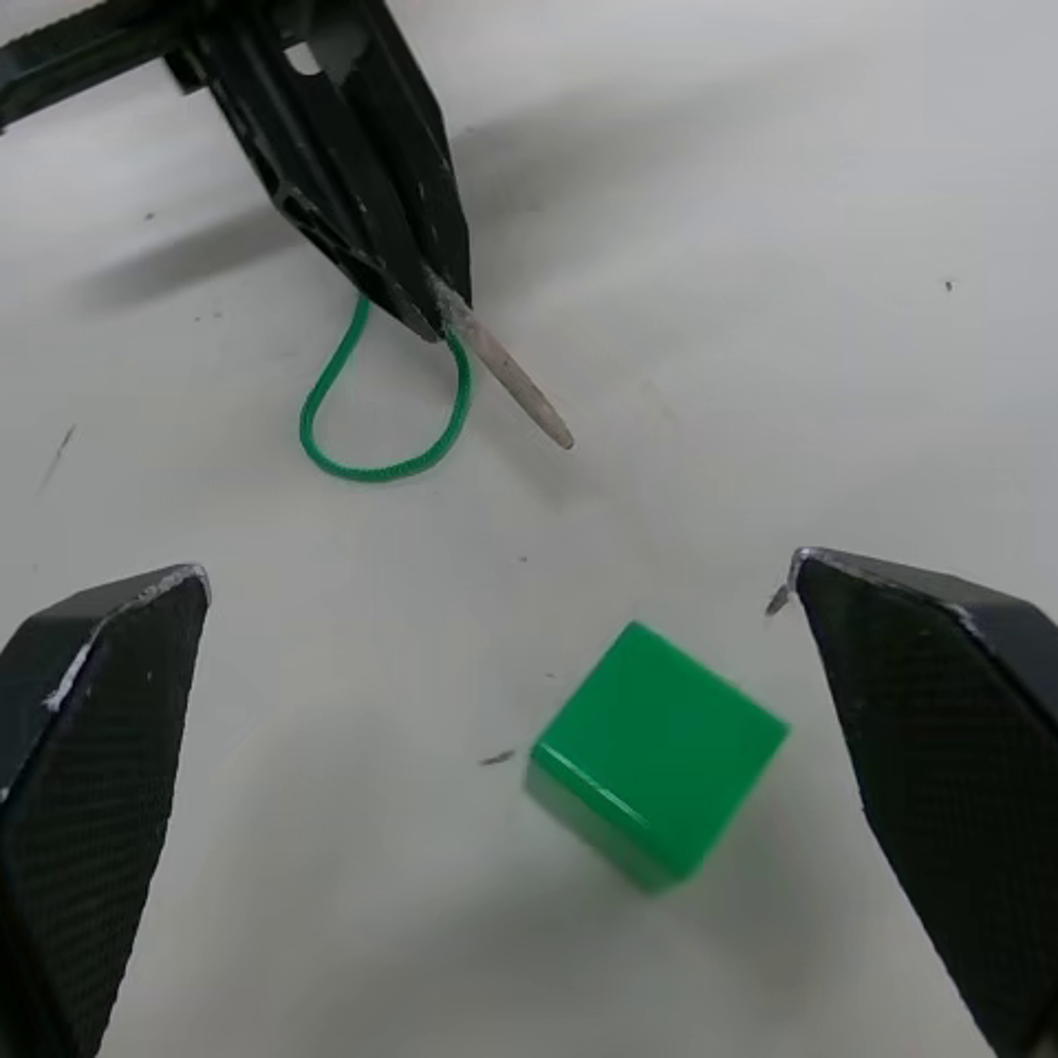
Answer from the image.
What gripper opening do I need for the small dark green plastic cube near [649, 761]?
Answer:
2.6 cm
